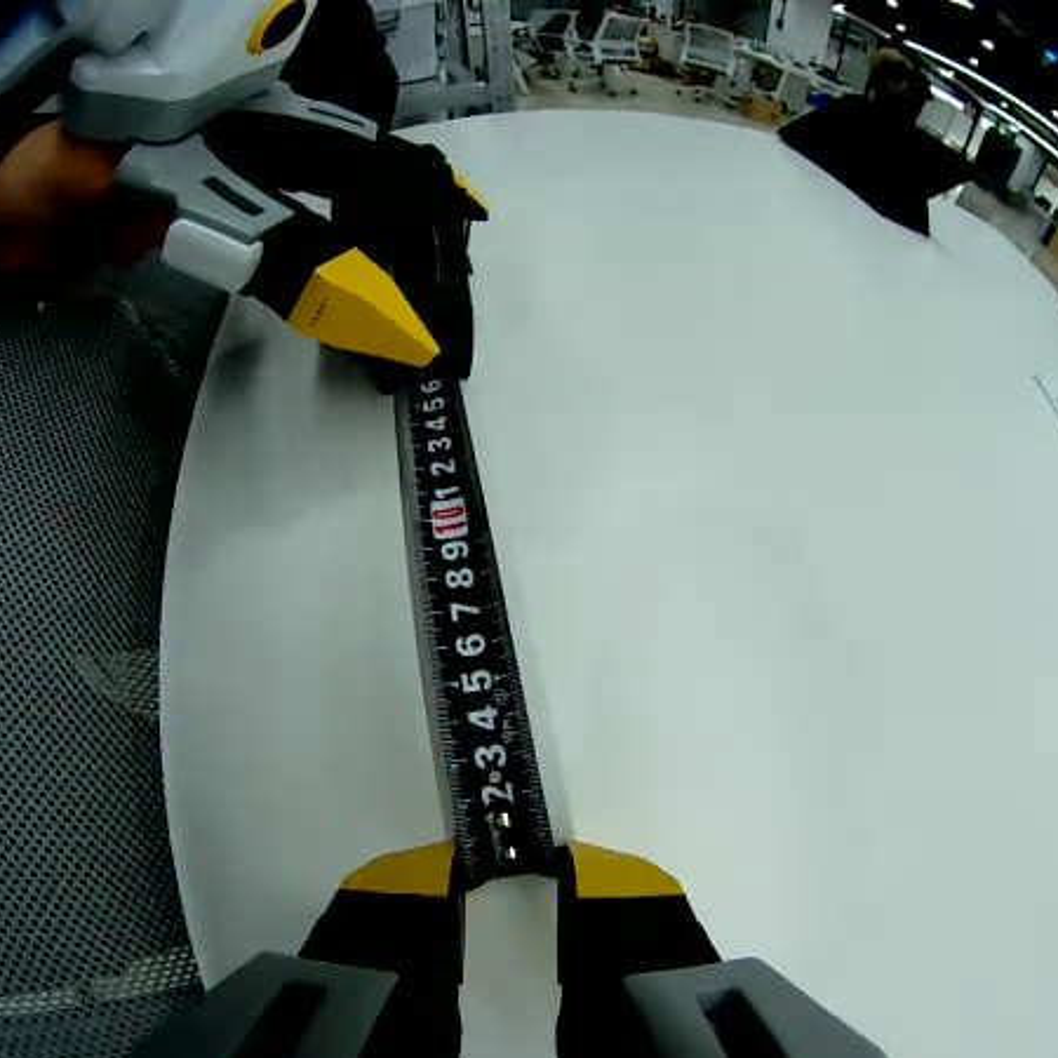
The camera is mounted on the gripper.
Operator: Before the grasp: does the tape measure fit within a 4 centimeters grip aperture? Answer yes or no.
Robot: yes
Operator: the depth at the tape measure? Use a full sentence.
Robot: The camera's distance to the tape measure comes out to 12.2 centimeters.
